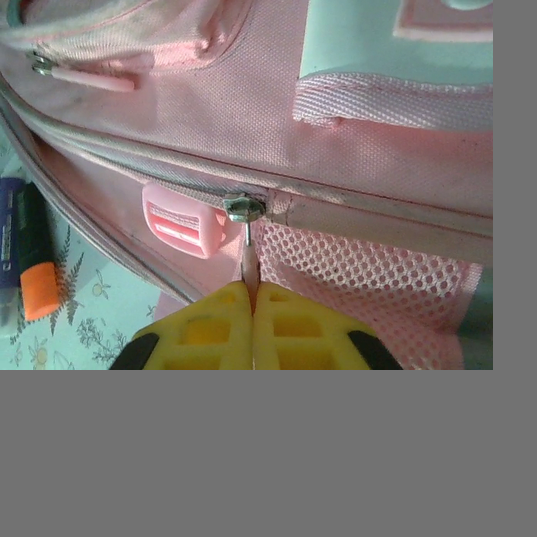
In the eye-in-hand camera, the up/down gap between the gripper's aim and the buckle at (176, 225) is 11 mm up.
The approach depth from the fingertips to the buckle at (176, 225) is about 25 mm.
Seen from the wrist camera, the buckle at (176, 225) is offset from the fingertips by 28 mm left.
